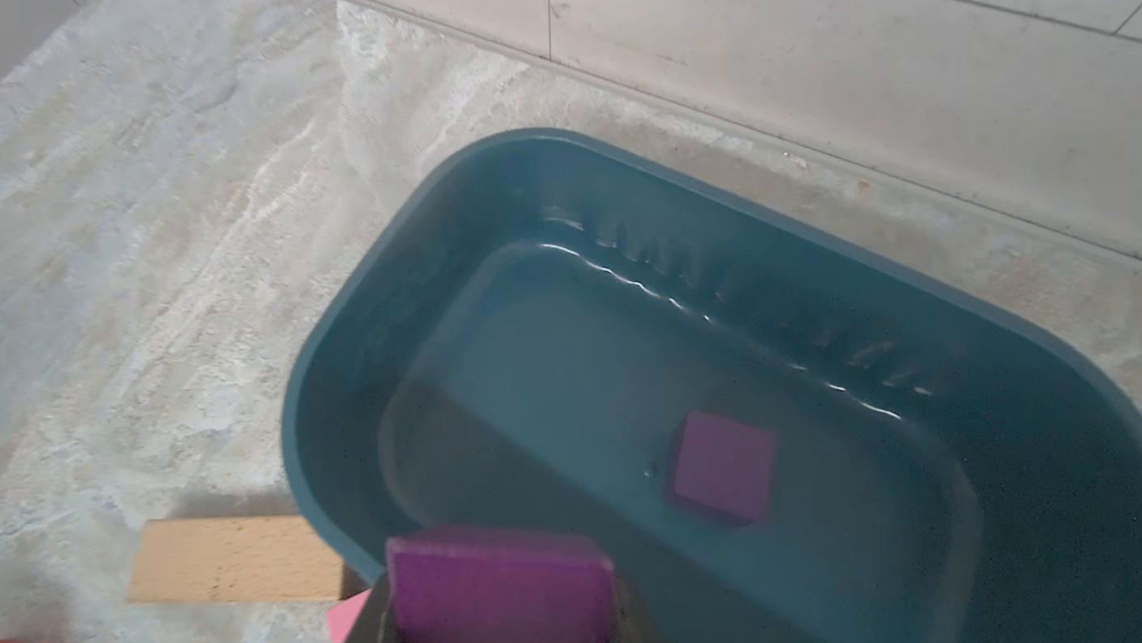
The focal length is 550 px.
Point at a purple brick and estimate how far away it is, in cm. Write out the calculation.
Position in the image: (723, 451)
Edges: (674, 461), (771, 477)
Size in pixels = sqrt((771 - 674)^2 + (477 - 461)^2) = 98 px
Real size: about 3.3 cm
Depth = focal length * real size / size in pixels = 550 * 3.3 / 98 = 18.5 cm
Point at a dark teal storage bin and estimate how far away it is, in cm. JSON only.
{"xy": [956, 590], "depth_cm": 19.2}
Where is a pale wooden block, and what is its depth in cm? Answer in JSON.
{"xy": [203, 559], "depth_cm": 22.1}
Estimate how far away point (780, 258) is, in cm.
20.2
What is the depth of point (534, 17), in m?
0.324
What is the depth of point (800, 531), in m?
0.208
